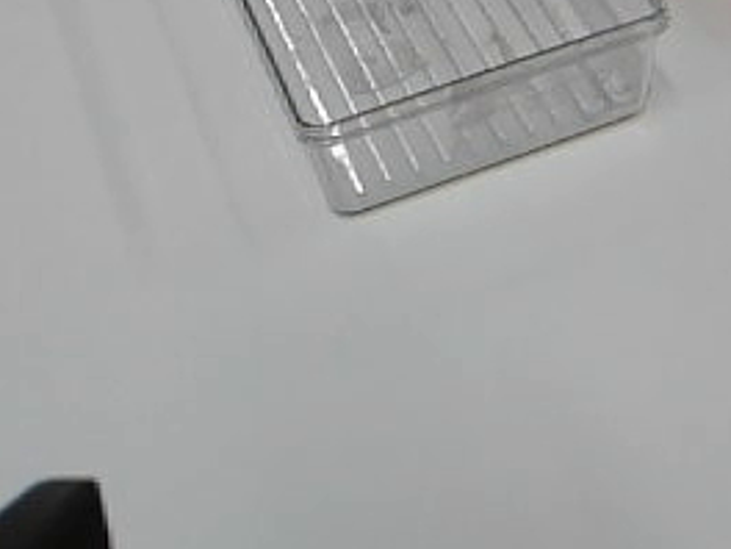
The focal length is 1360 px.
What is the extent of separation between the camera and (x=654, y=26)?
44.7 centimetres

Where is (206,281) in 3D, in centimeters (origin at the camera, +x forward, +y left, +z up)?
(46.5, 5.3, -0.2)

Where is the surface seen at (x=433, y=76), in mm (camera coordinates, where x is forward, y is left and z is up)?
(512, -26, 75)

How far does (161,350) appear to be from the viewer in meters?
0.449

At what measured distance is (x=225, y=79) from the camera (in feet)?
1.724

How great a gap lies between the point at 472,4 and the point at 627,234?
0.431ft

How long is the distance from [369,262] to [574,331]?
2.93 inches

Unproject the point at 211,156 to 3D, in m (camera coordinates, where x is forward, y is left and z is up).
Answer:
(0.501, 0.056, 0.043)

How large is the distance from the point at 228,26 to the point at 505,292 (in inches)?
6.84

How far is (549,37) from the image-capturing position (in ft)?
1.700

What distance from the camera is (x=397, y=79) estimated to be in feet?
1.688

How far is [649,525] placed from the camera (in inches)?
15.33

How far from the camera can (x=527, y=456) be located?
408 mm

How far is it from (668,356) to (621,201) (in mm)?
66

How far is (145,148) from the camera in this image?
50.7 centimetres

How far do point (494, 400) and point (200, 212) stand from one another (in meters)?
0.131

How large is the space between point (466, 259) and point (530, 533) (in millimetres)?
103

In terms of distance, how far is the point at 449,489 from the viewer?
0.405 meters
